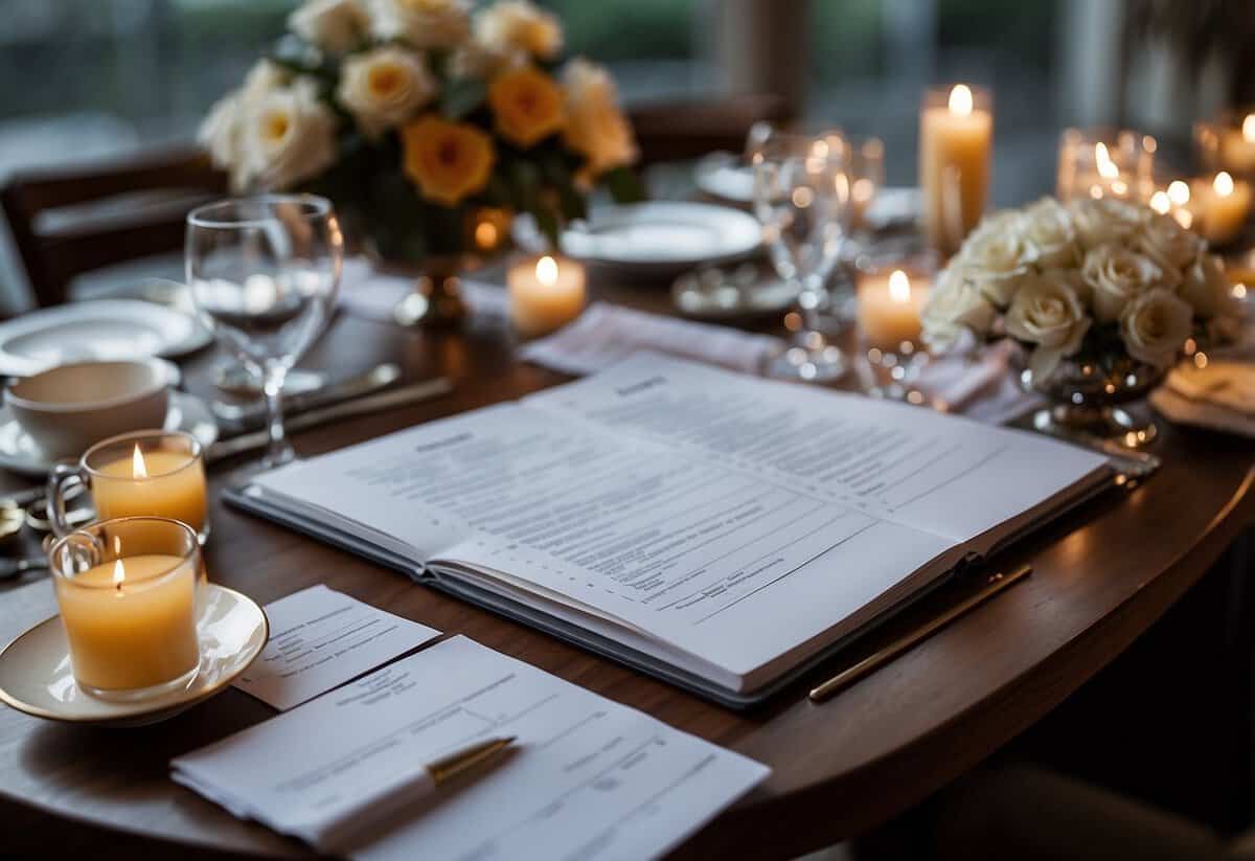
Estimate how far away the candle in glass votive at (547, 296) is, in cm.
139.0
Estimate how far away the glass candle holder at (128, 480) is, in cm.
87.5
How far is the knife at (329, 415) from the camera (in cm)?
116.6
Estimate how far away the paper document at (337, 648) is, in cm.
77.1
